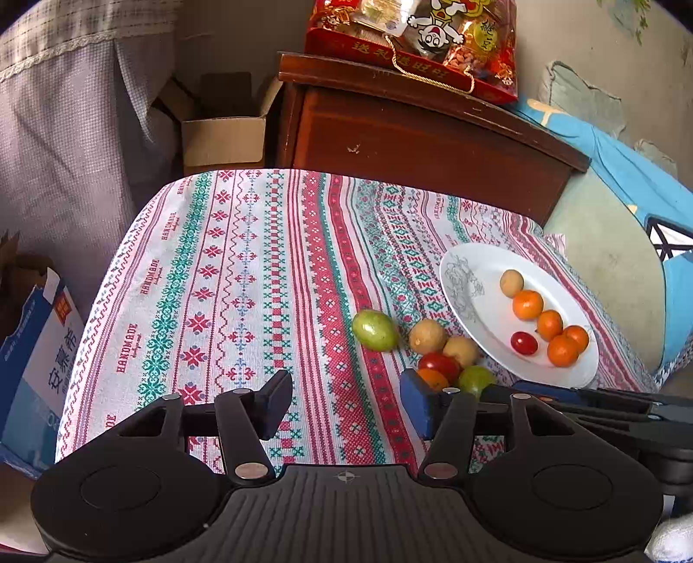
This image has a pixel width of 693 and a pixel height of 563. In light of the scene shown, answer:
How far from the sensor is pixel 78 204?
0.30m

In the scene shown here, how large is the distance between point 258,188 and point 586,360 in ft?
1.29

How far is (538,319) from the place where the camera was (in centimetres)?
27.7

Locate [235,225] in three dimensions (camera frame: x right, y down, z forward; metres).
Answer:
(-0.112, -0.072, 0.304)

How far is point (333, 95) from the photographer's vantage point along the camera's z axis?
0.941 feet

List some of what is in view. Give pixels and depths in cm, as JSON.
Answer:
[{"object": "red gift package", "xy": [412, 39], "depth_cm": 39.4}]

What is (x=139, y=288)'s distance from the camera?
0.22 m

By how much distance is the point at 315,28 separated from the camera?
1.206ft

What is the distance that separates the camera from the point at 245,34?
487 mm

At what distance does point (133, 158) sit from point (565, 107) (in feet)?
2.75

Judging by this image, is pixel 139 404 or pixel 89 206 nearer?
pixel 139 404

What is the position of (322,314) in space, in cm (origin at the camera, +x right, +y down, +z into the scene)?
(-1.9, 1.2, 24.7)

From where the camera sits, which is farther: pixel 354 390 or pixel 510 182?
pixel 510 182

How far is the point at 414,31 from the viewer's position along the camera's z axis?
38.1 cm

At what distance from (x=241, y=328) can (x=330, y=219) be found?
174mm

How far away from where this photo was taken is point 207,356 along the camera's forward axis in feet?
0.65

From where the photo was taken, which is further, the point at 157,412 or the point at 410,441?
the point at 410,441

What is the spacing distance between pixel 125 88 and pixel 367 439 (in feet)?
1.46
